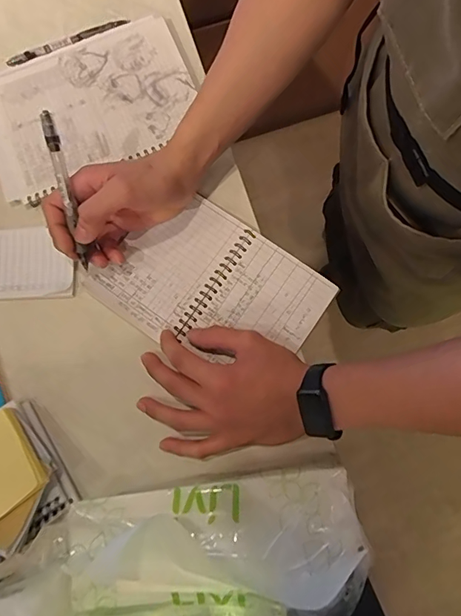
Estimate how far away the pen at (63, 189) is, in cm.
38.0
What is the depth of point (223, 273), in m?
0.424
